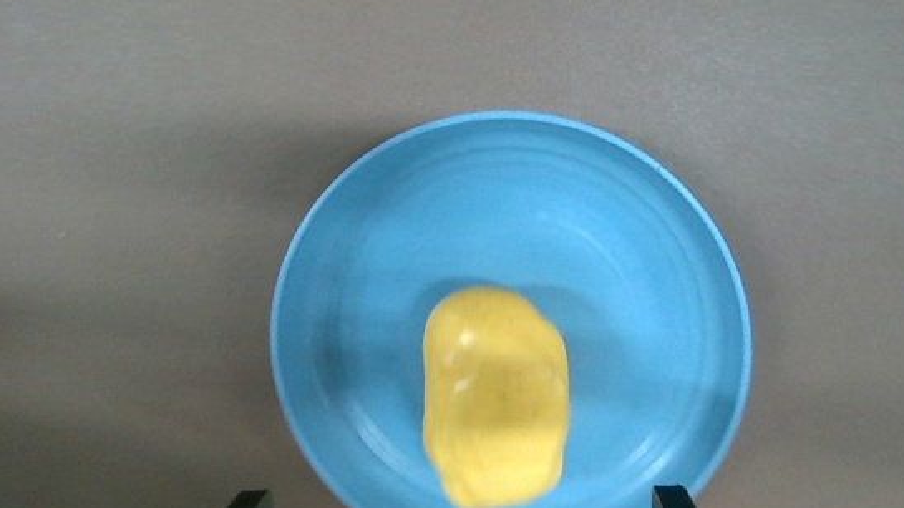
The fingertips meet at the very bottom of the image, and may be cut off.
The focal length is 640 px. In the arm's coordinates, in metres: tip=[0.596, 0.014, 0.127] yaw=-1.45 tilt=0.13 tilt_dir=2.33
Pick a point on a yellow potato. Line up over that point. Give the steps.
Yellow potato: at (496, 366)
Where the gripper would land: (498, 384)
Offset right in the image: about -0.001 m
Offset up in the image: about 0.006 m
Image right, in the arm's axes = (cos(yaw), sin(yaw)) = (cos(-1.45), sin(-1.45)) = (0.121, -0.993)
Image up, in the arm's axes = (-sin(yaw), cos(yaw)) = (0.993, 0.121)
Move = offset right * image right + offset up * image up = -0.001 * (0.121, -0.993) + 0.006 * (0.993, 0.121) = (0.006, 0.002) m
Goal = tip + move = (0.596, 0.014) + (0.006, 0.002) = (0.602, 0.016) m
Distance to move = sqrt(0.006^2 + 0.002^2) = 0.006 m
Lined up before the move (within 0.02 m)? 0.006 < 0.02, so yes
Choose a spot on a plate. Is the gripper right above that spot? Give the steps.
Plate: at (541, 206)
Where the gripper would land: (498, 384)
Offset right in the image: about 0.015 m
Offset up in the image: about 0.064 m
Image right, in the arm's axes = (cos(yaw), sin(yaw)) = (cos(-1.45), sin(-1.45)) = (0.121, -0.993)
Image up, in the arm's axes = (-sin(yaw), cos(yaw)) = (0.993, 0.121)
Move = offset right * image right + offset up * image up = 0.015 * (0.121, -0.993) + 0.064 * (0.993, 0.121) = (0.065, -0.007) m
Goal = tip + move = (0.596, 0.014) + (0.065, -0.007) = (0.661, 0.007) m
Distance to move = sqrt(0.065^2 + (-0.007)^2) = 0.065 m
Lined up (within 0.02 m)? 0.065 >= 0.02, so no
